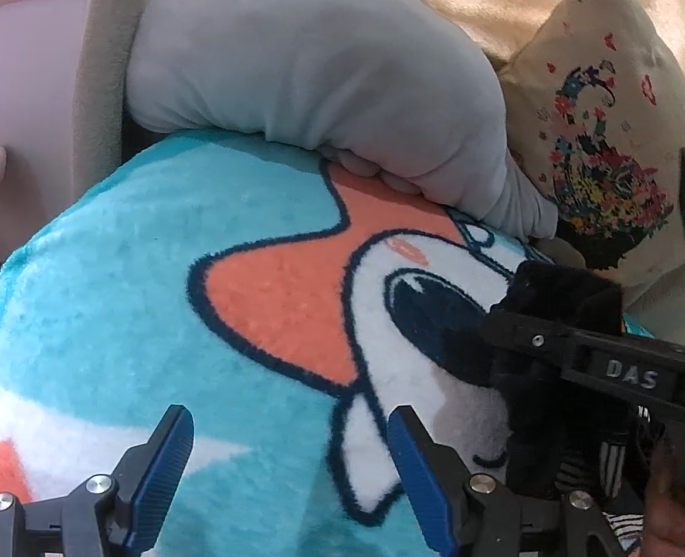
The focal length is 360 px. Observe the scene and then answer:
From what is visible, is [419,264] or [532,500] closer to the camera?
[532,500]

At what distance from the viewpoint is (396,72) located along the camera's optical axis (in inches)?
9.43

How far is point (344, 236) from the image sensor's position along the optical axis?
25.7cm

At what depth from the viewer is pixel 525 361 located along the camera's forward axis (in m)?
0.16

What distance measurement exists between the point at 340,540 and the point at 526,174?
0.37 meters

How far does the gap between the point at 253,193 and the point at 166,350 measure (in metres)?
0.14

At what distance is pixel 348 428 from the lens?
0.496ft

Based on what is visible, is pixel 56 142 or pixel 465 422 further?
pixel 56 142

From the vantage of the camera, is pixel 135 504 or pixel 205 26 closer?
pixel 135 504

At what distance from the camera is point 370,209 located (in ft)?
0.99

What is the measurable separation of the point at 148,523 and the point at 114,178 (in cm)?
23.5

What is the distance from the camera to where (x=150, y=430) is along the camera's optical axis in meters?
0.12

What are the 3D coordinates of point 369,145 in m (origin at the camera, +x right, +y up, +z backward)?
(0.025, 0.114, -0.296)

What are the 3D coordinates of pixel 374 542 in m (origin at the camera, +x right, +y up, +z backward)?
(0.017, -0.106, -0.118)

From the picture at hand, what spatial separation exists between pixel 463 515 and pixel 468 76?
0.29m

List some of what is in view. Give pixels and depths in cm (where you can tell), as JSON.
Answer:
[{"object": "cream floral cushion", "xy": [599, 156]}, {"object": "blanket", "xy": [118, 303], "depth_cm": 14.7}, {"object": "grey plush pillow", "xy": [305, 56], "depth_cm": 23.0}]

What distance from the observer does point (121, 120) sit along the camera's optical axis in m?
0.29

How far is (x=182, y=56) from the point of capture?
23.4 centimetres
